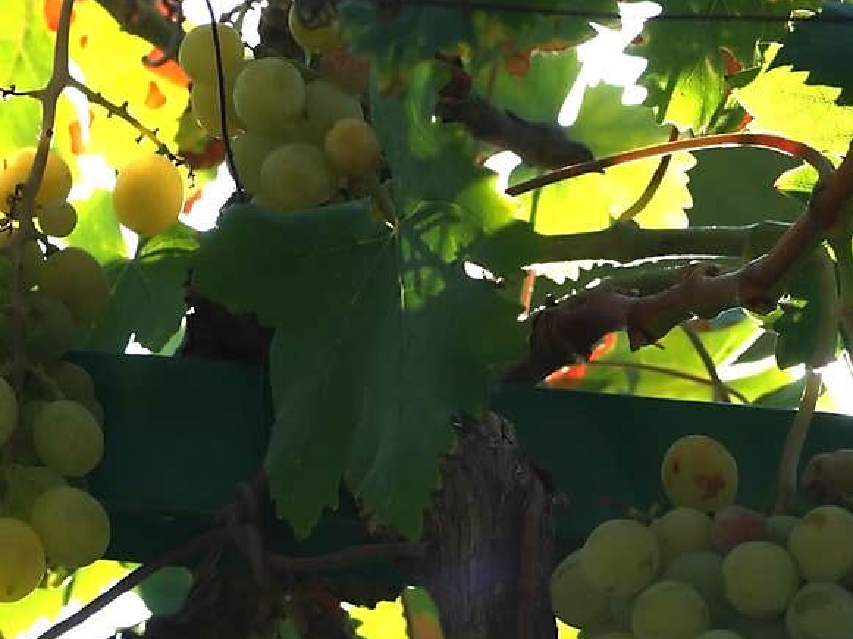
> Give me the depth of the green leaf at (364, 341).
I'd say 848 mm.
> Give me the depth of the spot at pixel (140, 417).
I'd say 901 mm.
> Give me the depth of the spot at pixel (219, 591).
I'd say 949 mm.
